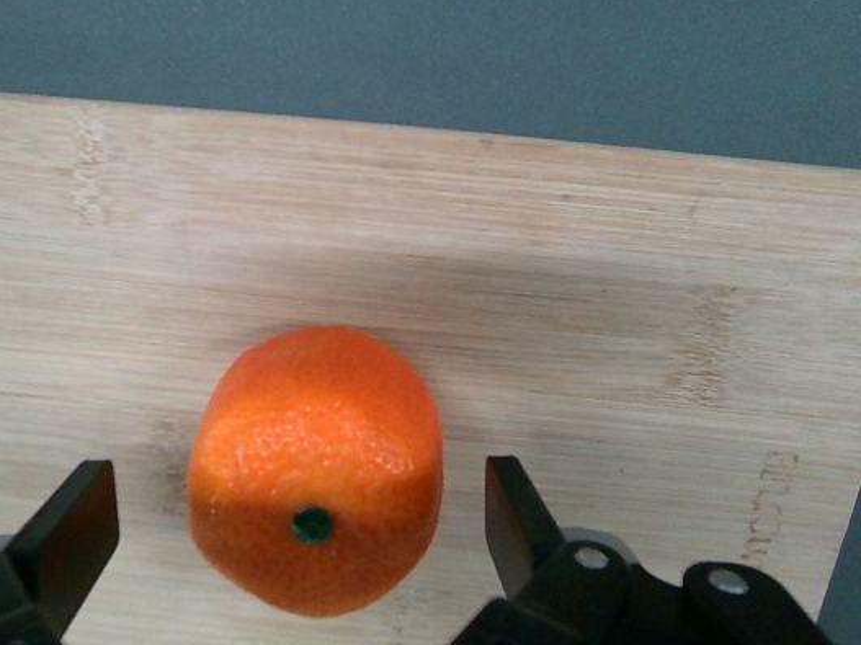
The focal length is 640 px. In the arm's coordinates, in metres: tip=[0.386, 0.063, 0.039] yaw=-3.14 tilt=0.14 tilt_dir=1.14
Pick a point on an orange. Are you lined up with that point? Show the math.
Orange: pixel (317, 471)
Spot straight below the gripper: (303, 499)
Error right in the image ≈ 0.006 m
Error up in the image ≈ 0.020 m
Image right, in the arm's axes = (cos(yaw), sin(yaw)) = (cos(-3.14), sin(-3.14)) = (-1.000, -0.002)
Image up, in the arm's axes = (-sin(yaw), cos(yaw)) = (0.002, -1.000)
Move = error right × image right + error up × image up = 0.006 × (-1.000, -0.002) + 0.020 × (0.002, -1.000) = (-0.006, -0.020) m
New position = tip + move = (0.386, 0.063) + (-0.006, -0.020) = (0.380, 0.043) m
Distance to move = √((-0.006)² + (-0.020)²) = 0.021 m
Lined up (within 0.02 m)? 0.021 ≥ 0.02, so no
